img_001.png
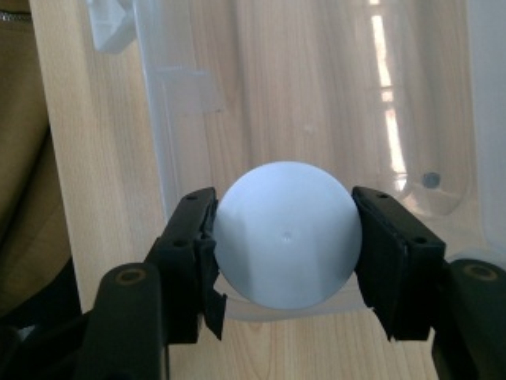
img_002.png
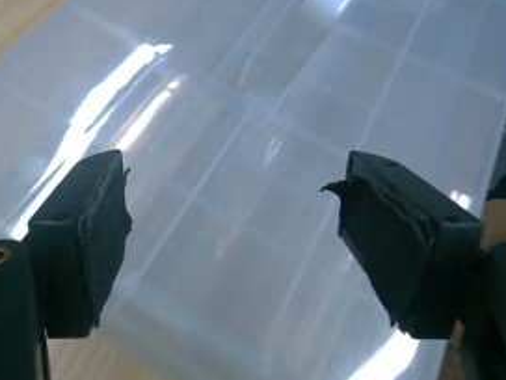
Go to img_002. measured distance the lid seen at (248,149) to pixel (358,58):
16.8 cm.
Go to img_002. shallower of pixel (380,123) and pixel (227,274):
Pixel (227,274).
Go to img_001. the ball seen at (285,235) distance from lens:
8.7 cm.
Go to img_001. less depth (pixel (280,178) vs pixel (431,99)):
Pixel (280,178).
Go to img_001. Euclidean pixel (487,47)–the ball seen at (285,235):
22.8 cm.
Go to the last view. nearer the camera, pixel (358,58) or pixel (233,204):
Pixel (233,204).
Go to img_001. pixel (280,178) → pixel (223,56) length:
16.1 cm.
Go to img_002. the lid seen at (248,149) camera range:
35.5 cm.
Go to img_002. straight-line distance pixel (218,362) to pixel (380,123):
26.0 cm.
